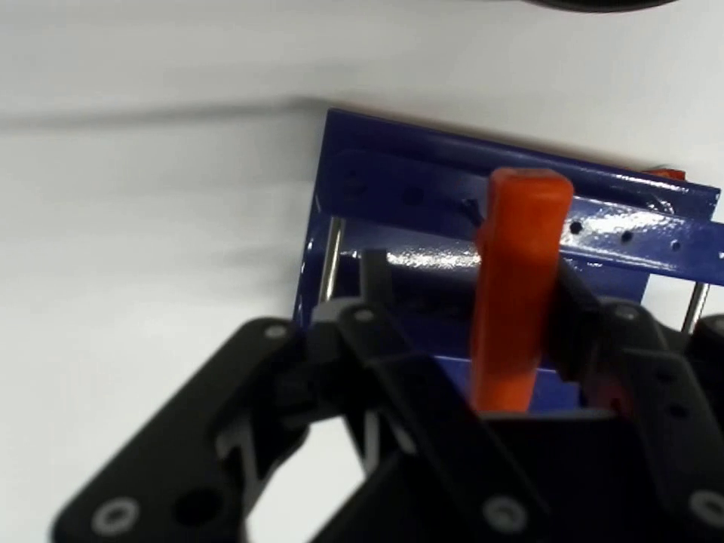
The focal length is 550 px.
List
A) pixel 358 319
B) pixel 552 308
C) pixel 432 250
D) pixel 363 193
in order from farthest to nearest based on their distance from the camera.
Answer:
pixel 432 250 > pixel 363 193 > pixel 552 308 > pixel 358 319

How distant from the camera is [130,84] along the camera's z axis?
28.5 cm

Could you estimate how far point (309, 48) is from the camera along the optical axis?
11.27 inches

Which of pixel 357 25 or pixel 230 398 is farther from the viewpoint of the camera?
pixel 357 25

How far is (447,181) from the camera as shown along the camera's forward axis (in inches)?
9.09

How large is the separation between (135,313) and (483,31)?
0.241m

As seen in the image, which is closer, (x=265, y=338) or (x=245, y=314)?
(x=265, y=338)

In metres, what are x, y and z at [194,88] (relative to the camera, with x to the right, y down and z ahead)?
(-0.086, -0.094, 0.287)

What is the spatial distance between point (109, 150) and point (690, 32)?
31.6 cm

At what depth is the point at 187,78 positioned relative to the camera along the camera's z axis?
28.6 centimetres

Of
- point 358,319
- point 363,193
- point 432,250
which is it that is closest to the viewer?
point 358,319

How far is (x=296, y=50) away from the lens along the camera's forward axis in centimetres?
28.6

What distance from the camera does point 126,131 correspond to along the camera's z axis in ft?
0.948

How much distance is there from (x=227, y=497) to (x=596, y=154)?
0.955 feet

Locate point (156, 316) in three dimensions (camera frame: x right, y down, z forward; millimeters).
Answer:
(-114, 25, 309)

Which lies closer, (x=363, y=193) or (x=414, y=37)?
(x=363, y=193)

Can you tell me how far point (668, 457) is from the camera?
0.078 meters

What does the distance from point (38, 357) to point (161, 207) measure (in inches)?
4.31

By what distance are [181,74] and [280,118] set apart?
0.054 meters

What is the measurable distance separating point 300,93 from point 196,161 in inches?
2.58

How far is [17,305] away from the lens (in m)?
0.303

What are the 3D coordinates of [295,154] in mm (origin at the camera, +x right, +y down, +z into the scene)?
(-36, -62, 297)

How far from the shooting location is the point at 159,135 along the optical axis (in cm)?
29.0
